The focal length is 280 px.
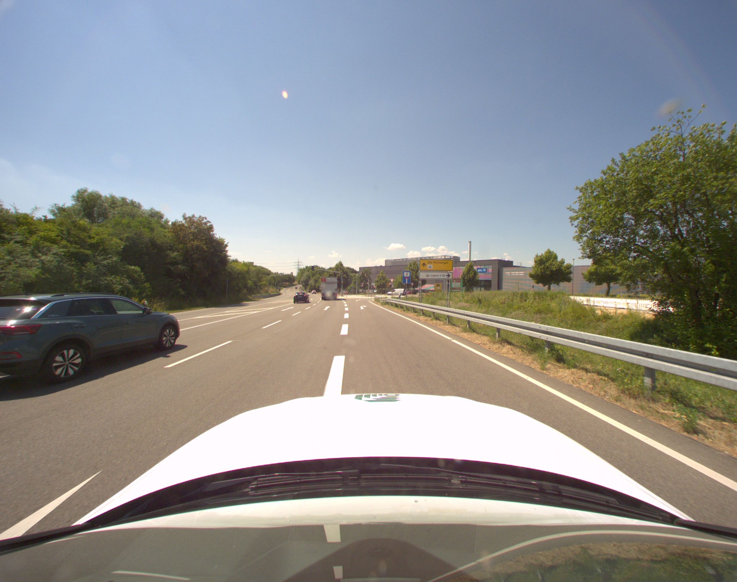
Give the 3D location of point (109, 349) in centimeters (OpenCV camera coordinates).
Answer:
(-548, 123, 573)

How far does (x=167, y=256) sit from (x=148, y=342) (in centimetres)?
2516

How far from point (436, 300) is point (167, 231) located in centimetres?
3465

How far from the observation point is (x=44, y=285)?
1612cm

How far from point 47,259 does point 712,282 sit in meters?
30.3

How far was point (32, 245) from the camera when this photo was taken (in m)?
16.1

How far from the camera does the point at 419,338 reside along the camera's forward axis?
8.67 metres

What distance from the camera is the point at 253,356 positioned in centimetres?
667

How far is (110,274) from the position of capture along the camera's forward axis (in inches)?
845

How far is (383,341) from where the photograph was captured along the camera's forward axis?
26.8 feet

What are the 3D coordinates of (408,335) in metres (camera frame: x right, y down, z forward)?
(1.16, 1.52, 9.20)

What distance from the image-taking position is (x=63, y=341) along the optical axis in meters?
4.83

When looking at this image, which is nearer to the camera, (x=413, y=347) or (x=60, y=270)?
(x=413, y=347)

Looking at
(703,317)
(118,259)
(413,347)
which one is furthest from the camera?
(118,259)

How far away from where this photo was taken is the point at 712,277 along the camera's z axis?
8.60 metres

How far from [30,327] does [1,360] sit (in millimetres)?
595

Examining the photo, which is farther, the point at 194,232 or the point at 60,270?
the point at 194,232

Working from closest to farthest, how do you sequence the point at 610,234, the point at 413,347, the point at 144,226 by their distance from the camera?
1. the point at 413,347
2. the point at 610,234
3. the point at 144,226

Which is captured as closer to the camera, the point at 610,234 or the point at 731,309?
the point at 731,309

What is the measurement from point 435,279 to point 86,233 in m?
25.8

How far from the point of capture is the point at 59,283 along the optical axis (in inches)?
701

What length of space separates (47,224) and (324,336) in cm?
2477

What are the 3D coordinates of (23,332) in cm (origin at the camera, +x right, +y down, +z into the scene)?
(-543, 65, 427)
